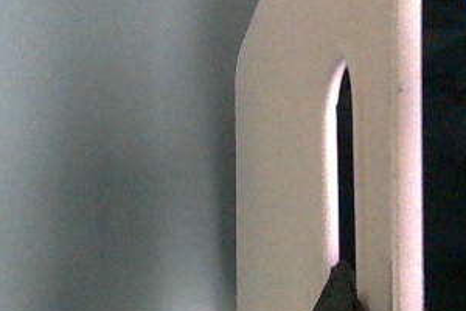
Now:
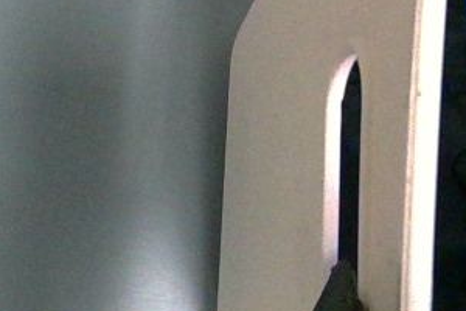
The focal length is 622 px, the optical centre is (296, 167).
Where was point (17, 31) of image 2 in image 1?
[13, 140]
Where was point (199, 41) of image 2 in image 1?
[169, 132]
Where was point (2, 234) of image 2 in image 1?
out of view
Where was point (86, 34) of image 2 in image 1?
[71, 136]
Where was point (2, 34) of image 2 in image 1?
[0, 144]
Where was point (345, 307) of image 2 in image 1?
on the gripper
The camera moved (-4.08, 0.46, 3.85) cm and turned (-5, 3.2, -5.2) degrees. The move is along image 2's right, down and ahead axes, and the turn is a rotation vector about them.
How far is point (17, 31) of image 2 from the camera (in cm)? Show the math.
Same point in image 1: (13, 140)
Lens distortion: small
With the camera's turn undone = (13, 140) rotated by (5, -3.2, 5.2) degrees = (-27, 56)
Parallax in x = -27 - 17 = -44 px
Pixels from centre = -27 - 296 = -323 px
Depth = (focal length · move right - pixels from centre · move ahead) / parallax = (622 · (-4.08) - (-323) · 3.85) / (-44) = (-2537.76 - (-1243.55)) / (-44) = -1294.21 / (-44) = 29.4 cm
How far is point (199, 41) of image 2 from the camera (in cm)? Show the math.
Same point in image 1: (169, 132)
Lens distortion: small
With the camera's turn undone = (169, 132) rotated by (5, -3.2, 5.2) degrees = (137, 63)
Parallax in x = 137 - 199 = -62 px
Pixels from centre = 137 - 296 = -159 px
Depth = (focal length · move right - pixels from centre · move ahead) / parallax = (622 · (-4.08) - (-159) · 3.85) / (-62) = (-2537.76 - (-612.15)) / (-62) = -1925.61 / (-62) = 31.1 cm
